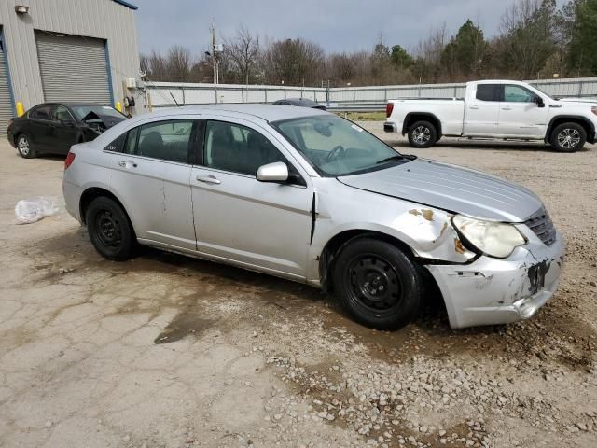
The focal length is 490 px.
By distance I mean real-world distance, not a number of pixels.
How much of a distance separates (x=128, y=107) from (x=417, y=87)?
881 inches

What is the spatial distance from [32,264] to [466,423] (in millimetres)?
4599

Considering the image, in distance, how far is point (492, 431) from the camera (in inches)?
99.7

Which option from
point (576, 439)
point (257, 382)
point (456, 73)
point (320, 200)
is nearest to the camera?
point (576, 439)

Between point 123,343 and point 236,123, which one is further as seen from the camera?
point 236,123

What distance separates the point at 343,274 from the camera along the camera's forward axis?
356 centimetres

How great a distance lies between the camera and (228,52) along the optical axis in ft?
199

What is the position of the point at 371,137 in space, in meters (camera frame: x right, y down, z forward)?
(0.72, -0.85, 4.79)

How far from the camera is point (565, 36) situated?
48.4 m

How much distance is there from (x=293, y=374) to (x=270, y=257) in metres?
1.11

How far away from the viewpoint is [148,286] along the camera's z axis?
454 centimetres

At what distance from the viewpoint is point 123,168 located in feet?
15.5

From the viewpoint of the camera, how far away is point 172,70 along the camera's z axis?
188ft

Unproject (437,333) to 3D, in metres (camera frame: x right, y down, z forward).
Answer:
(1.01, 0.80, 3.53)

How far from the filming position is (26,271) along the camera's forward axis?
500cm

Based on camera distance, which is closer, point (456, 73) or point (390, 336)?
point (390, 336)

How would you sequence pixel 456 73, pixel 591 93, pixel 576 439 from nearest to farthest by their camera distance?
pixel 576 439 < pixel 591 93 < pixel 456 73

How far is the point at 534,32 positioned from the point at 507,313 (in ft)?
177

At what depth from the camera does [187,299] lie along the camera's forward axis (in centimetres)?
422

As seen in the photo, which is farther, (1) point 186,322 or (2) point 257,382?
(1) point 186,322

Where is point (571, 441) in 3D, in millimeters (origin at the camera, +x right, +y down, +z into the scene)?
(1373, 1092, 2445)

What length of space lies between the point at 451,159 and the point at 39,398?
11.2 m

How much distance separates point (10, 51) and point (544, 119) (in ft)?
57.5
